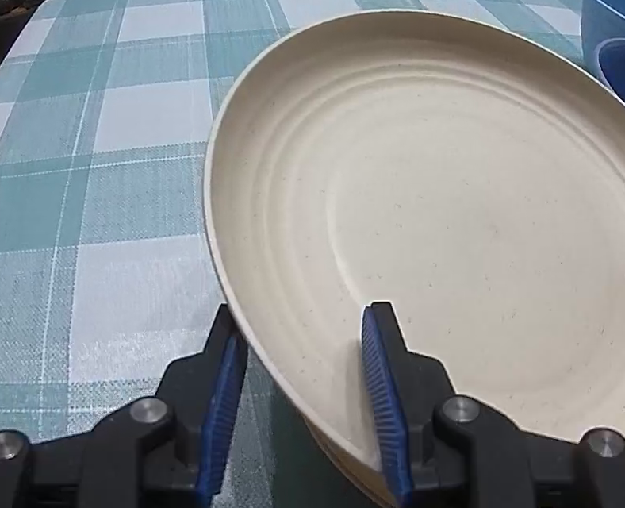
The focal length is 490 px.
depth to the point at 6,186 = 245 millimetres
the point at 175,416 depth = 79 millimetres
lens-to-point at 525,212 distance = 170 millimetres
